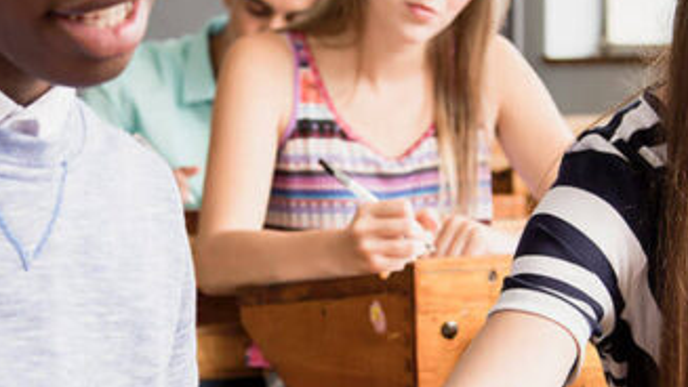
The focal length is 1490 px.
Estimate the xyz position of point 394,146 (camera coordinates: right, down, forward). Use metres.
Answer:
(0.09, -0.09, 2.72)

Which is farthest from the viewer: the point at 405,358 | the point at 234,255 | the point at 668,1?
the point at 234,255

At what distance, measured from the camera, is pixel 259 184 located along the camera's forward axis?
100 inches

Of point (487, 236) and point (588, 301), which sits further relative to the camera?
point (487, 236)

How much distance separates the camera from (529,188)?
3023 millimetres

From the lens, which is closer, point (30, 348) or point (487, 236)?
point (30, 348)

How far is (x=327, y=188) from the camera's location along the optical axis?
105 inches

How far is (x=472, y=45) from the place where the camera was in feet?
9.17

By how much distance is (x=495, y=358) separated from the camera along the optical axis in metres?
1.26

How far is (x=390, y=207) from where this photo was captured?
6.90 feet

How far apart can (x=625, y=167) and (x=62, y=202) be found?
0.70m

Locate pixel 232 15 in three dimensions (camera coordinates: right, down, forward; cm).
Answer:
(-29, -47, 389)

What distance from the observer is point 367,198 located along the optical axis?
2466 millimetres

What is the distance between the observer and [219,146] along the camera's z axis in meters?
2.56

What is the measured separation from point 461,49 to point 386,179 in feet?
1.00

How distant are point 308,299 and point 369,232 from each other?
13 cm

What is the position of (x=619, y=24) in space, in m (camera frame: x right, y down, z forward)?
(1.31, -0.81, 7.21)

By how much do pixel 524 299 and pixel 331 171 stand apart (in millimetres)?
1180

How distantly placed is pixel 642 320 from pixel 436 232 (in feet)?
2.74

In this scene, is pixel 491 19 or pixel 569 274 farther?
pixel 491 19

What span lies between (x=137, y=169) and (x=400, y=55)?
1825mm

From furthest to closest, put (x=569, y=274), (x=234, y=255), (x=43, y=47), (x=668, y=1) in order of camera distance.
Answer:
(x=234, y=255) > (x=668, y=1) > (x=569, y=274) > (x=43, y=47)

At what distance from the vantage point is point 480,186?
275cm
